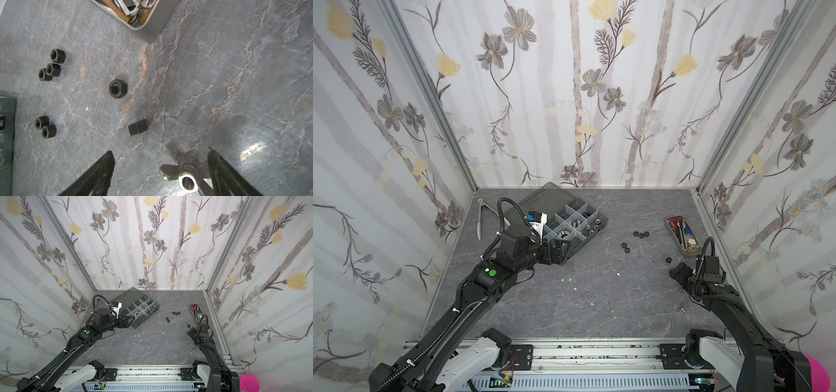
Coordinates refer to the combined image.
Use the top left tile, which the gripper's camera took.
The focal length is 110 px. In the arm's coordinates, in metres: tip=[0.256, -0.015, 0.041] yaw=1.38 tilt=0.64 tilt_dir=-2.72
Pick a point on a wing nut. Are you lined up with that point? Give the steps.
Wing nut: pixel (184, 174)
Going straight down, the gripper lands at: (170, 143)
Gap right in the picture ~ 0.018 m
Gap up in the picture ~ -0.020 m
Picture right, in the arm's axes = (cos(yaw), sin(yaw)) = (cos(1.38), sin(1.38)) = (0.190, 0.982)
Picture up, in the arm's axes = (-sin(yaw), cos(yaw)) = (-0.982, 0.190)
Move = gap right * picture right + gap up * picture up = 0.018 * (0.190, 0.982) + (-0.020) * (-0.982, 0.190) = (0.023, 0.014) m
New position = tip + move = (0.256, -0.015) + (0.023, 0.014) = (0.279, -0.001) m
Distance to move = sqrt(0.023**2 + 0.014**2) = 0.027 m
Lined up (within 0.02 m)? 0.027 >= 0.02, so no
